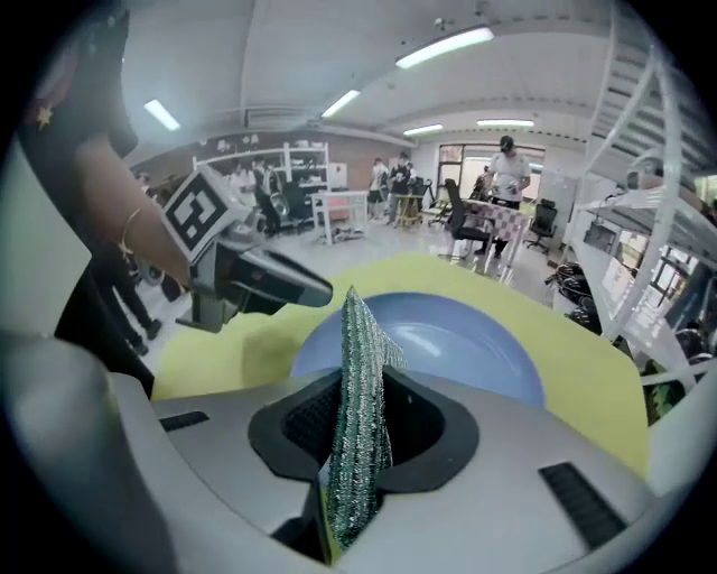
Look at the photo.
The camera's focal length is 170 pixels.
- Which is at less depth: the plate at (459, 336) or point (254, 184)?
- The plate at (459, 336).
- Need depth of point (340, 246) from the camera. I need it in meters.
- 2.87 m.
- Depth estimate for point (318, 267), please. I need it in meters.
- 2.23 m.
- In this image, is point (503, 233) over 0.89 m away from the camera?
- Yep.
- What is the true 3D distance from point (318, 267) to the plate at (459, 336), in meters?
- 2.19 m.
